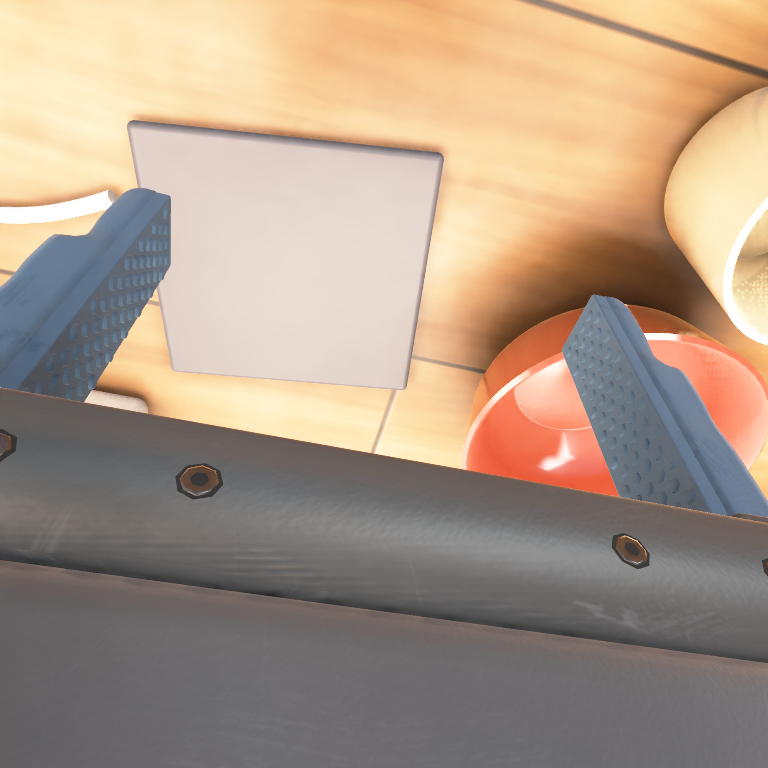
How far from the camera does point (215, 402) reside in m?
0.277

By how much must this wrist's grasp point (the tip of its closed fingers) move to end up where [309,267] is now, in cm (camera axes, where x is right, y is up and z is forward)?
(-3.0, 1.8, 7.3)

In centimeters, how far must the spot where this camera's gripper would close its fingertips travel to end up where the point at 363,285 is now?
8.0

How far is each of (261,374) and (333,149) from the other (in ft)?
0.354

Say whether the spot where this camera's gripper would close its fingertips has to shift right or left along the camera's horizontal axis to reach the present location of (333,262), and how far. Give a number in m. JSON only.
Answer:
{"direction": "left", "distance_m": 0.020}

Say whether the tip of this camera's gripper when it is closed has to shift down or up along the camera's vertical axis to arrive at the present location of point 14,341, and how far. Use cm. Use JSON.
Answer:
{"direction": "down", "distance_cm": 2.2}

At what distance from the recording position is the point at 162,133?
0.191 metres

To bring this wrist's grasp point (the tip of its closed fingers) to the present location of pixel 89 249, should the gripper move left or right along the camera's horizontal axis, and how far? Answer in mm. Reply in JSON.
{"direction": "left", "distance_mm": 57}

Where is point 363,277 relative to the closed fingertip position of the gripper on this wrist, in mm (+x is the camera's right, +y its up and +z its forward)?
(-8, 15, 76)

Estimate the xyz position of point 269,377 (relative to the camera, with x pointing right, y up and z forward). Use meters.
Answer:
(-0.053, 0.003, 0.260)

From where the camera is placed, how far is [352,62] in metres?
0.181

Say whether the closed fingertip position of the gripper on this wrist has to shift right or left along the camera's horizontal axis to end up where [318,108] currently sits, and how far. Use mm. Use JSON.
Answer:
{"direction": "left", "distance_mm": 22}

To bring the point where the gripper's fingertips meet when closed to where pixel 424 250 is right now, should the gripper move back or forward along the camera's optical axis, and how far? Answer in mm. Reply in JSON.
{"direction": "forward", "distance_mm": 68}

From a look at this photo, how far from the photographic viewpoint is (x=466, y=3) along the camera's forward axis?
6.73 inches

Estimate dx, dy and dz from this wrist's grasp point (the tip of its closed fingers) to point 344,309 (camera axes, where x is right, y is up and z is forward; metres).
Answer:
(-0.017, 0.003, 0.086)

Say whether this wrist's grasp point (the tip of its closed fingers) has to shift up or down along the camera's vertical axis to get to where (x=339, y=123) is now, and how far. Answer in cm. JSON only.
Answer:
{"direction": "up", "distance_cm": 6.2}

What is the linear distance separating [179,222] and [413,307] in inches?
3.82

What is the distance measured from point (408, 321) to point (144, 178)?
0.114 meters

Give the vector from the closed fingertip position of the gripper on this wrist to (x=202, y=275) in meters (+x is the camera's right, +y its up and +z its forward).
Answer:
(-0.073, 0.016, 0.076)

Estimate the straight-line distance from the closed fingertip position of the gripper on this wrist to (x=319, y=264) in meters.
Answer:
0.079
